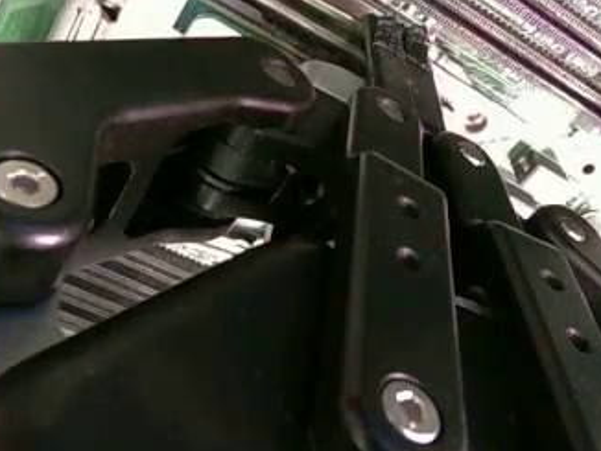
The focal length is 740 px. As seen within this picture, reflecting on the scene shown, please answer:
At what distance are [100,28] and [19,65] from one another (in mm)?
62

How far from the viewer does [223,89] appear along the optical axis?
107 mm

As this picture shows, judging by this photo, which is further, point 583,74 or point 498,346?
point 583,74

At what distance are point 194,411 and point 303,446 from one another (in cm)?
1.1

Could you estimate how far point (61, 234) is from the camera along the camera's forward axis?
0.073 m

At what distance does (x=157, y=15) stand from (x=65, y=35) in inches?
0.81

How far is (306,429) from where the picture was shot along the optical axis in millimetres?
71

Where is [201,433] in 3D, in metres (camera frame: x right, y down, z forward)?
(-0.009, 0.018, 0.065)

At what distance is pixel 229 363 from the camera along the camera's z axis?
2.86 inches

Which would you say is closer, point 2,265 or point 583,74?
point 2,265

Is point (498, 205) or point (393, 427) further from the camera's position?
point (498, 205)

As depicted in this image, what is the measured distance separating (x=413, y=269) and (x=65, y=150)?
43 millimetres

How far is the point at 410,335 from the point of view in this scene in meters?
0.077

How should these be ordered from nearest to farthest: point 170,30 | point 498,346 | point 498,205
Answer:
point 498,346 < point 498,205 < point 170,30

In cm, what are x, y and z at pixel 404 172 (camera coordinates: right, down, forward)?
(1.5, -0.8, 10.5)

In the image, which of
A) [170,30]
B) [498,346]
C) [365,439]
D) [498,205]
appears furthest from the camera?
[170,30]

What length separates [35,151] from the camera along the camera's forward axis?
79 mm

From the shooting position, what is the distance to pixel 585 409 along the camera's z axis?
0.080 metres

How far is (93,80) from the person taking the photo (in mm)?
93

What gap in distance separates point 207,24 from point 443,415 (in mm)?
99

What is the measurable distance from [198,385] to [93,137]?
3.3 centimetres

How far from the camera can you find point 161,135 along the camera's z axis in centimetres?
9.9

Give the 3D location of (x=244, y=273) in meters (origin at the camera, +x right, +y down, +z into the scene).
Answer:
(-0.006, 0.005, 0.084)
